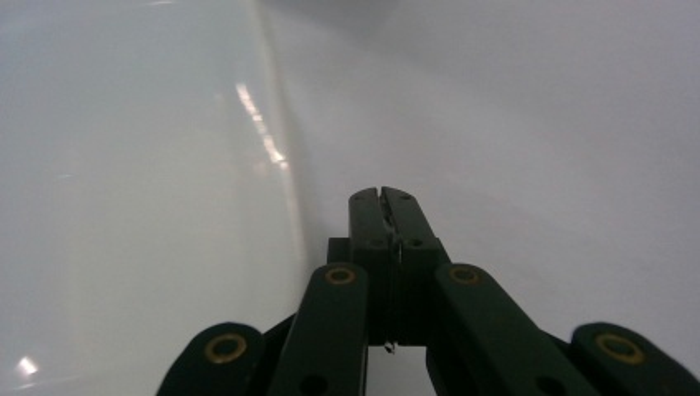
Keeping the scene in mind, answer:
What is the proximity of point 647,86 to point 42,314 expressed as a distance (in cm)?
27.5

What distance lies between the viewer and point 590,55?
161 millimetres

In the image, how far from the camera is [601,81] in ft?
0.516

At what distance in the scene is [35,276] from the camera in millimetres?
152

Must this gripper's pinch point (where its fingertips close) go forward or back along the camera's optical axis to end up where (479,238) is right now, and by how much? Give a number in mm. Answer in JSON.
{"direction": "forward", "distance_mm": 31}

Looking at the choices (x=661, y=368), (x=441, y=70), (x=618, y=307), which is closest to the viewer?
(x=661, y=368)

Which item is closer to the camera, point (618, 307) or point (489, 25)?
point (618, 307)

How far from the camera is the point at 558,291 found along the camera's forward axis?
0.445 feet

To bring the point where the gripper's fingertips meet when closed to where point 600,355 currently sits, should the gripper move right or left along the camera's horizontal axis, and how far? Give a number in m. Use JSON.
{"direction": "right", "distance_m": 0.029}

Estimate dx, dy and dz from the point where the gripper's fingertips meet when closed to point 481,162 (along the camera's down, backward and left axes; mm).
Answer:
(-21, -39, -47)

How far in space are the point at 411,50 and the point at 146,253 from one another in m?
0.149

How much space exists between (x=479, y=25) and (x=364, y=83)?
0.062m

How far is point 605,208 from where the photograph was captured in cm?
14.3

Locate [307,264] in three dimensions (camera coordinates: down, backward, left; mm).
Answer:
(27, -145, 17)

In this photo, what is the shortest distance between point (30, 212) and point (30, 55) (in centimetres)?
8.5

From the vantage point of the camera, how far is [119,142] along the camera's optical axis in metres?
0.166

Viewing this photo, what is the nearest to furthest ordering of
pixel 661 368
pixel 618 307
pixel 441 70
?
1. pixel 661 368
2. pixel 618 307
3. pixel 441 70

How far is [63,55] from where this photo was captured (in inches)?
7.12

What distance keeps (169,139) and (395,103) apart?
0.344 ft

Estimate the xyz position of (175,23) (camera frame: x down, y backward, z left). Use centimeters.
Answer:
(-8.8, -18.1, 8.8)

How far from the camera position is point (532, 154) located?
5.93 inches

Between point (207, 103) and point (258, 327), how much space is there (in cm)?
10.4

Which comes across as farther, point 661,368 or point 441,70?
point 441,70

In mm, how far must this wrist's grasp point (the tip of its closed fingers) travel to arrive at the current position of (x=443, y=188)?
49

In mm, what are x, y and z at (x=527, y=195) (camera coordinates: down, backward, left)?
(-1, -146, -73)

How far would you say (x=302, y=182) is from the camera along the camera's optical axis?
154 mm

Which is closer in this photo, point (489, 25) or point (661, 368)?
point (661, 368)
